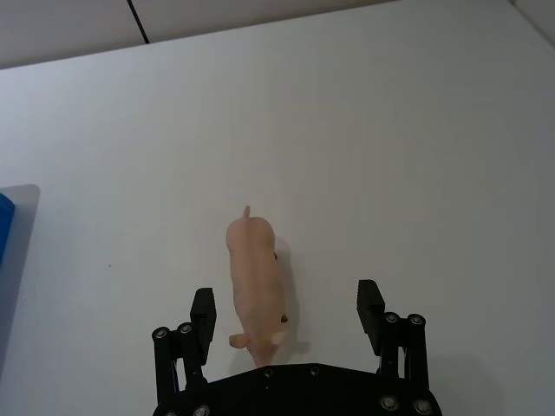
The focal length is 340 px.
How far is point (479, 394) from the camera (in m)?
0.186
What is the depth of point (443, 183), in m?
0.262
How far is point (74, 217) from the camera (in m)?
0.282
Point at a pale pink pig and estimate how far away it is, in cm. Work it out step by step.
Position in the image: (258, 295)
Opposite edges: (233, 287), (282, 285)
Span in the image = sqrt((282 - 233)^2 + (287 - 285)^2) = 49 px
Actual span: about 2.7 cm
Distance from the camera = focal length * actual span / span in the image = 340 * 2.7 / 49 = 18.7 cm
